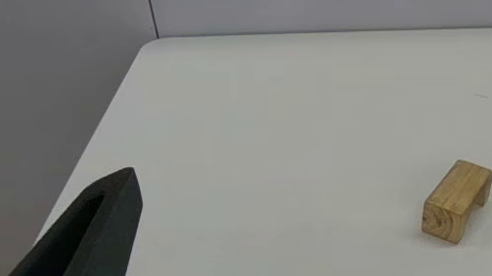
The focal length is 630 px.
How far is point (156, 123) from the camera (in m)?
0.592
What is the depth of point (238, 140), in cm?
56.6
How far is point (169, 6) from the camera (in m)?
0.717
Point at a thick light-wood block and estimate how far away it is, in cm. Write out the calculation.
Position in the image: (464, 186)
Endpoints: (432, 235), (479, 166)
Span in pixels = √((479 - 432)² + (235 - 166)²) = 83 px
True span ≈ 6.5 cm
Depth = focal length × true span / span in pixels = 630 × 6.5 / 83 = 49.3 cm
